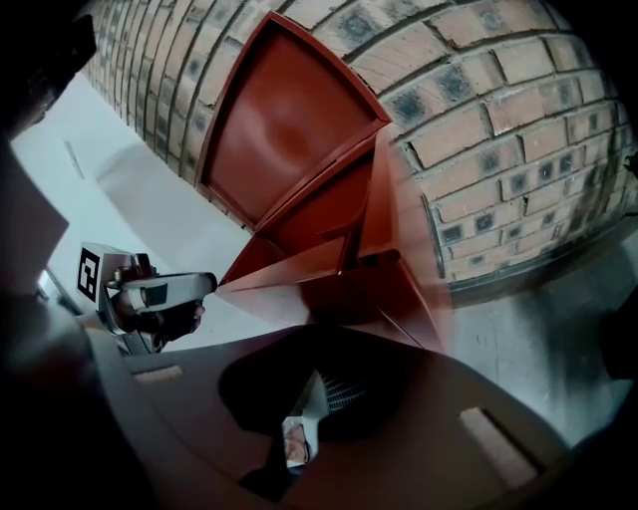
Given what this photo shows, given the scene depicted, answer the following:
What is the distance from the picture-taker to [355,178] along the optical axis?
0.627 feet

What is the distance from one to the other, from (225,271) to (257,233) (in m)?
0.140

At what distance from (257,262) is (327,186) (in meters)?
0.238

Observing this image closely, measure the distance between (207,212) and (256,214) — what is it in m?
0.164

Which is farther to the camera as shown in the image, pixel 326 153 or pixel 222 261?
pixel 222 261

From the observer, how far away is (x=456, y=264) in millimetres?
309

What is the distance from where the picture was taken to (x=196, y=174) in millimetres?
297

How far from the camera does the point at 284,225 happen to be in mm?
315

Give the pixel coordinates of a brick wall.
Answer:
(498,130)

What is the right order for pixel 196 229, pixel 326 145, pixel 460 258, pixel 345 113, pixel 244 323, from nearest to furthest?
1. pixel 345 113
2. pixel 326 145
3. pixel 460 258
4. pixel 196 229
5. pixel 244 323

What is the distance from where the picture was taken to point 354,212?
0.773ft

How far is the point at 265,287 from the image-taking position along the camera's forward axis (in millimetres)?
98

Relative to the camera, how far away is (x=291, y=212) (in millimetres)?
280

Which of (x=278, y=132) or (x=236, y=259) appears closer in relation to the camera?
(x=278, y=132)

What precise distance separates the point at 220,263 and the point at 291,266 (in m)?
0.372

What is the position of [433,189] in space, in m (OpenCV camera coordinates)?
(0.187, -0.100, 0.202)

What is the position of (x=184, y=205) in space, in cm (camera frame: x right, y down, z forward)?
(-36.2, -12.2, 32.0)

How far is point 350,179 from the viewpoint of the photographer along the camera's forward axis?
0.194 metres
